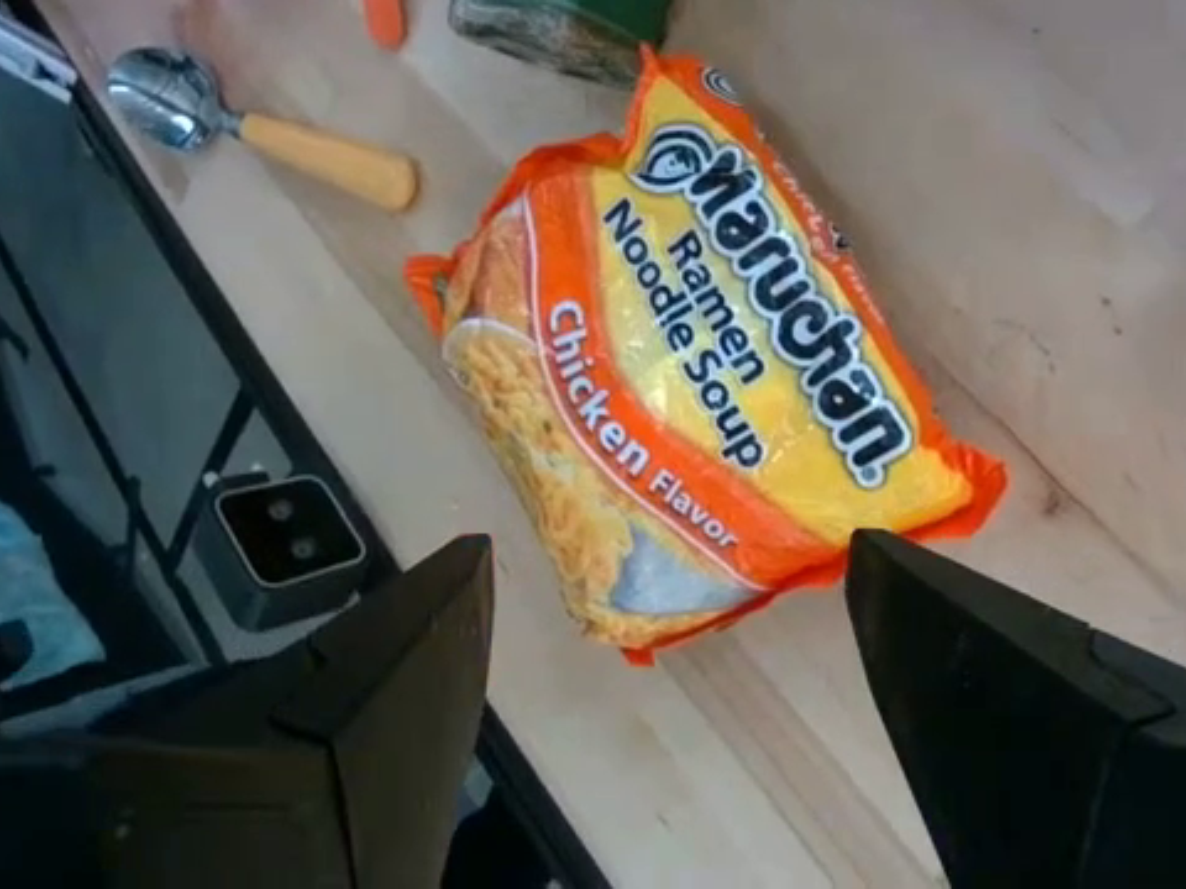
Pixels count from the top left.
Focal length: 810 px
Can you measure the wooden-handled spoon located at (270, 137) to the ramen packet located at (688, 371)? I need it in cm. roughly 22 cm
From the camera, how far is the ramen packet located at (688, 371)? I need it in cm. roughly 18 cm
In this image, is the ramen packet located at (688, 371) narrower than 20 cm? yes
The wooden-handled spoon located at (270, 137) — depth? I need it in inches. roughly 12 in
